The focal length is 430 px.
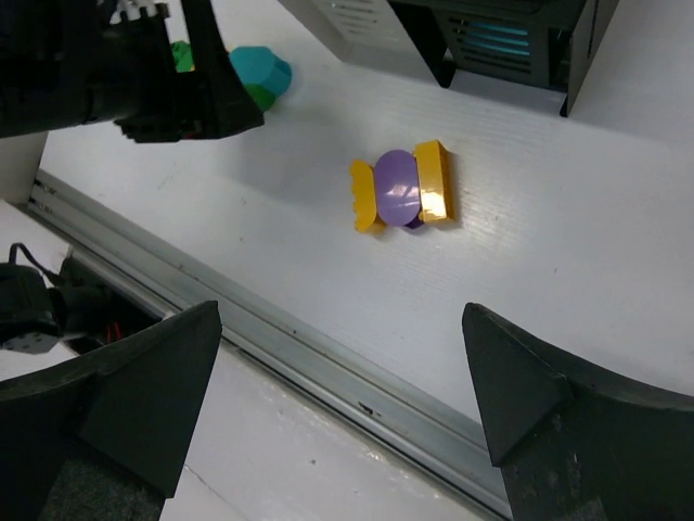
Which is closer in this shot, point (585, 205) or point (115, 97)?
point (115, 97)

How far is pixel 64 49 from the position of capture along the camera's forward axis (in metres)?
0.234

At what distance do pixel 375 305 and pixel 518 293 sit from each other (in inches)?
4.82

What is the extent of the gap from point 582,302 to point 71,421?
1.062ft

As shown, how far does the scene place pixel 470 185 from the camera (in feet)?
1.156

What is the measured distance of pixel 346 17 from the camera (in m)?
0.325

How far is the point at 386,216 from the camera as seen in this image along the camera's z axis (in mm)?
349

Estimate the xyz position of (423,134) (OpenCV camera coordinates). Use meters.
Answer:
(0.058, -0.108, 0.372)

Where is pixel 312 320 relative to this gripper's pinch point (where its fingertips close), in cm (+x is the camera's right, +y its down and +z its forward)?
(-3.6, 4.2, 26.3)

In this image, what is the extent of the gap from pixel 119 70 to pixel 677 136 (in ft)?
1.256

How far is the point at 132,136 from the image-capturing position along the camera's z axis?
342 millimetres

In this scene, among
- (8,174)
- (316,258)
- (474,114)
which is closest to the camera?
(474,114)

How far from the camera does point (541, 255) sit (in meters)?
0.327

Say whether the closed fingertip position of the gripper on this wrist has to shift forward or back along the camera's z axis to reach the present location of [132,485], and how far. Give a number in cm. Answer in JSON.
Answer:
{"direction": "back", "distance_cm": 5.6}

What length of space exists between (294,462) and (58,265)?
440 mm

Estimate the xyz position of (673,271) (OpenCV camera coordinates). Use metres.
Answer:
(0.219, 0.010, 0.290)

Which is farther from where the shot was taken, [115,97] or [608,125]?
[608,125]

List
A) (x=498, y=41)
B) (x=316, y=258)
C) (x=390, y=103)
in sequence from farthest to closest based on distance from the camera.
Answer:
(x=316, y=258) → (x=390, y=103) → (x=498, y=41)

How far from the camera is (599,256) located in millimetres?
310

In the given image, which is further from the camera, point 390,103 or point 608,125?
point 390,103

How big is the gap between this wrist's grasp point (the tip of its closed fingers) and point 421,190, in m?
0.210

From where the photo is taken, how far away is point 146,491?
9.9 cm

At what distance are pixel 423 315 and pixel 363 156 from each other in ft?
0.508

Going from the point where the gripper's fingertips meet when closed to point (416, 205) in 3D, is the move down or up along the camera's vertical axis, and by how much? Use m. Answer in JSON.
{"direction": "up", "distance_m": 0.060}

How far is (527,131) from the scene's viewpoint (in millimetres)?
335

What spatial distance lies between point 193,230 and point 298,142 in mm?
164

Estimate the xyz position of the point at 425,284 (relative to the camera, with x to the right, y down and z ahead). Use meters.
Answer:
(0.059, 0.023, 0.365)
